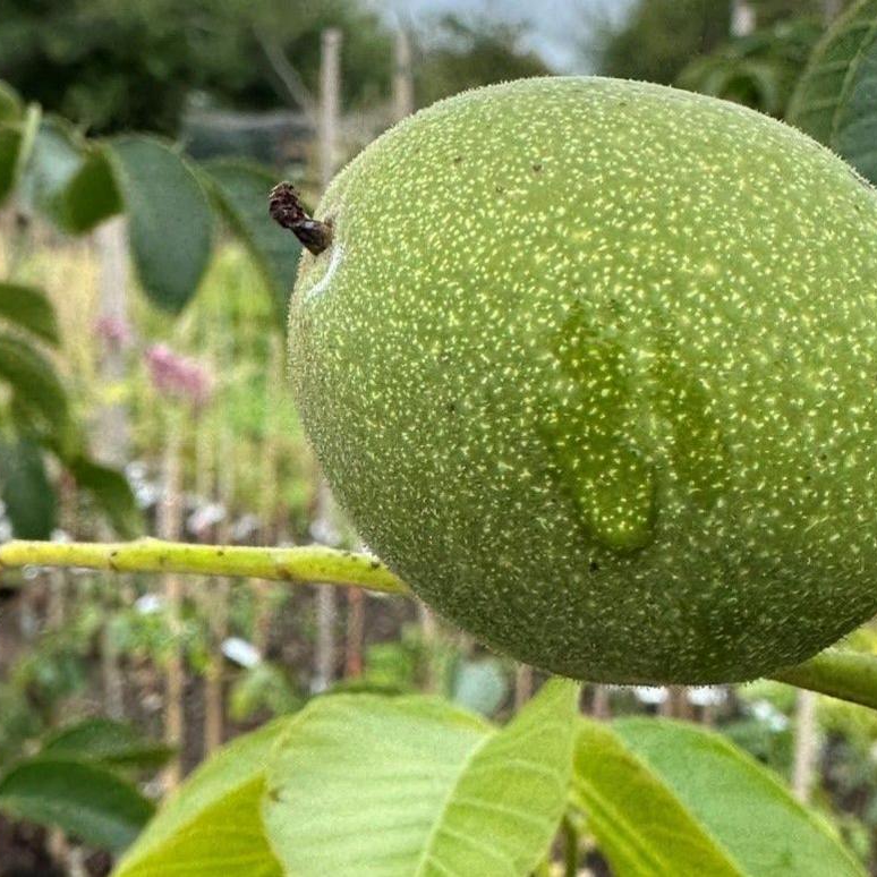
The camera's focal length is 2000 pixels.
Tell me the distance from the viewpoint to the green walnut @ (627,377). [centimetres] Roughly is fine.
Roughly 13 centimetres

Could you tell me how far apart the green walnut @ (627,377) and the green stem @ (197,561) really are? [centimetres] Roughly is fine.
Roughly 4 centimetres

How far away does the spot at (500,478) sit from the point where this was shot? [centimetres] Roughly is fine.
Roughly 14 centimetres

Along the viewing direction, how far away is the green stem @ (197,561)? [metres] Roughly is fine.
Roughly 0.15 metres

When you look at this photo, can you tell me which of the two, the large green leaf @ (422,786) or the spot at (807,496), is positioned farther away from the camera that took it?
The large green leaf @ (422,786)

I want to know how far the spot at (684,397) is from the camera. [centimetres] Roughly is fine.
Roughly 13 centimetres

